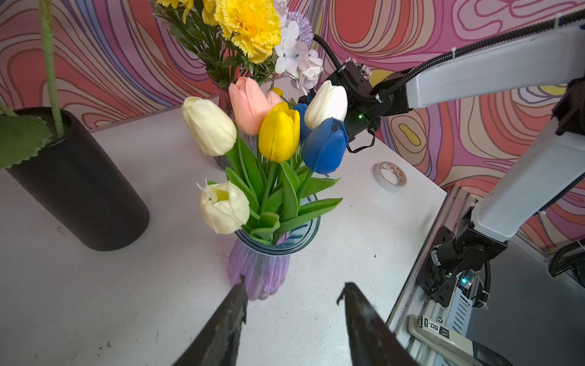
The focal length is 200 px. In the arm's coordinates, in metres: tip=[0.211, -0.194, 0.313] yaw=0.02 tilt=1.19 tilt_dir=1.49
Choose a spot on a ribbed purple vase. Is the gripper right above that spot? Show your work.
Ribbed purple vase: pixel (259, 269)
Spot straight below the gripper: (246, 345)
Error right in the image ≈ -0.001 m
Error up in the image ≈ 0.070 m
Image right, in the arm's axes = (cos(yaw), sin(yaw)) = (cos(0.02), sin(0.02)) = (1.000, 0.020)
Image up, in the arm's axes = (-sin(yaw), cos(yaw)) = (-0.020, 1.000)
Move = error right × image right + error up × image up = -0.001 × (1.000, 0.020) + 0.070 × (-0.020, 1.000) = (-0.002, 0.070) m
New position = tip + move = (0.211, -0.194) + (-0.002, 0.070) = (0.209, -0.124) m
Distance to move = √((-0.002)² + 0.070²) = 0.070 m
Lined up (within 0.02 m)? 0.070 ≥ 0.02, so no
